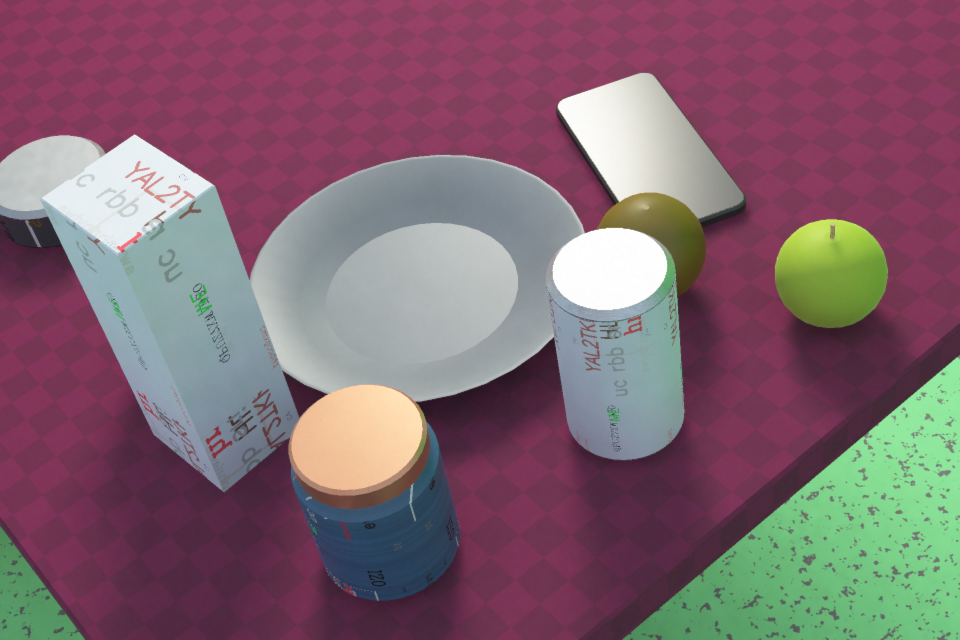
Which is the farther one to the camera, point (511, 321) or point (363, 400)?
point (511, 321)

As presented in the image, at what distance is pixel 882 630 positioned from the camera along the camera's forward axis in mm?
1569

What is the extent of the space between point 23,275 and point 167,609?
1.005 feet

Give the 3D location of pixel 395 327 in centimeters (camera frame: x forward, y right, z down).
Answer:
(90.7, -5.2, 0.5)

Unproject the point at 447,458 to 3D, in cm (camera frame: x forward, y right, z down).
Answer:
(83.7, -1.8, 7.8)

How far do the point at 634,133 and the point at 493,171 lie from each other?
0.102 m

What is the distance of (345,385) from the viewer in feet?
2.823

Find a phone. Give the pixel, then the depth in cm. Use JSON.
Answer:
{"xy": [648, 147], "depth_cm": 98.0}

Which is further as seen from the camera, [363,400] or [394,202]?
[394,202]

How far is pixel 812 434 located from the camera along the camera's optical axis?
81.2cm

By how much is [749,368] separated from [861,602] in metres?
0.836

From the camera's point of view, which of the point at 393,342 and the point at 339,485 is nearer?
the point at 339,485

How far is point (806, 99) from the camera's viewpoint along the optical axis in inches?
39.51

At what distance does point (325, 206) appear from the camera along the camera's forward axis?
3.181 feet

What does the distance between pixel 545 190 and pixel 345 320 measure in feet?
0.503

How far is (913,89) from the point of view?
0.995m

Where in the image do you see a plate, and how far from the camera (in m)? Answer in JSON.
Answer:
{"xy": [414, 276], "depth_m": 0.935}

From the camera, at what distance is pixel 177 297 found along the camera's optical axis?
0.745 meters

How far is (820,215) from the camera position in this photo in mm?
926
